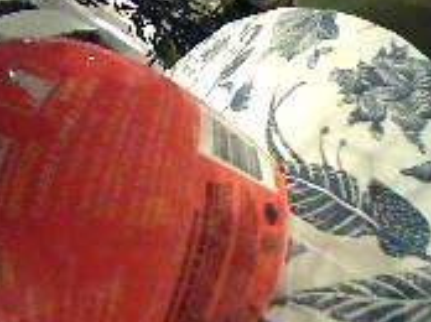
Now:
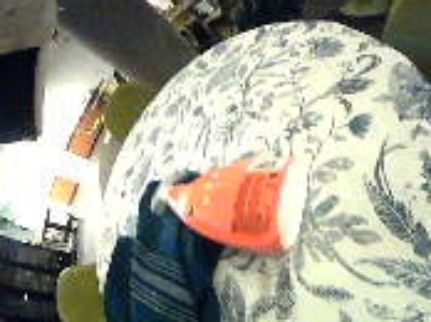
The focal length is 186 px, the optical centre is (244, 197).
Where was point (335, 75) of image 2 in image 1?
[220, 67]
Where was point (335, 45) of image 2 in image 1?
[223, 42]
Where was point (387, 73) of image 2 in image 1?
[269, 30]
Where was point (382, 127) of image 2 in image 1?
[268, 81]
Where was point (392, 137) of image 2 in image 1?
[285, 82]
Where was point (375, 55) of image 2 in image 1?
[257, 25]
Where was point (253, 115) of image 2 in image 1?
hidden
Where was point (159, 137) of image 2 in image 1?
hidden
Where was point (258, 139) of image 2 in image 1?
hidden
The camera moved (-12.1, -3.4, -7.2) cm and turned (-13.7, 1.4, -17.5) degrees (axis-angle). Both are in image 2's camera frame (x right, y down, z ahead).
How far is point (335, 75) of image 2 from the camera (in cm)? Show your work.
In image 1: (220, 67)
Lens distortion: too large to triangulate
Depth by eye ≈ 24.6 cm
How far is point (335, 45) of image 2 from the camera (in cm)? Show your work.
In image 1: (223, 42)
Lens distortion: too large to triangulate
Depth by eye ≈ 26.0 cm
